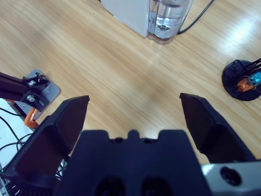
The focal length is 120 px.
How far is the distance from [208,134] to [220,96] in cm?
29.9

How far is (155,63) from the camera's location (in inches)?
13.39

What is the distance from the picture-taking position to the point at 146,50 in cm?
34.7

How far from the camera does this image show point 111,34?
0.362 meters

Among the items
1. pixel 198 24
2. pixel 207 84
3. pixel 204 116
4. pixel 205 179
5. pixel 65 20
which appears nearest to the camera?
pixel 205 179

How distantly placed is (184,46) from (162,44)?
0.061m

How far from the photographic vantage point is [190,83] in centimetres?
32.6

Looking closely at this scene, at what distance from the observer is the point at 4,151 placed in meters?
0.329

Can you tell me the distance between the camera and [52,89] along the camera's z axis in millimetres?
336

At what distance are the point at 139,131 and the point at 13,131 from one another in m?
0.359

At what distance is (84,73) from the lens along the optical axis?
348mm

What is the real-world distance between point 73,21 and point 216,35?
43.2 cm

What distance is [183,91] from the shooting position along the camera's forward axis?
324mm

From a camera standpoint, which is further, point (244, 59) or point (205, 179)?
point (244, 59)

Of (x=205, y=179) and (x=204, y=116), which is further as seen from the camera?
(x=204, y=116)

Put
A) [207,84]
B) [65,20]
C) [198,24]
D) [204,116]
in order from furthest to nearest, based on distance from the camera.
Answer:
[65,20]
[198,24]
[207,84]
[204,116]

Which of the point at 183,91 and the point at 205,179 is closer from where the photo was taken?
the point at 205,179

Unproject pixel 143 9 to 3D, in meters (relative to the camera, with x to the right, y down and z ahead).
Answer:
(0.022, -0.206, 0.266)

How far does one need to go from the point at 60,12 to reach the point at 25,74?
0.229 m

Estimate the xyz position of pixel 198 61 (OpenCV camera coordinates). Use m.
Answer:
(0.178, -0.116, 0.334)

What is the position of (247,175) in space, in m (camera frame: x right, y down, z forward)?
(0.045, 0.028, 0.046)

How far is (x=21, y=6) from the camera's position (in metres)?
0.403

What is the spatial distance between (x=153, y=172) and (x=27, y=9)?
2.037ft
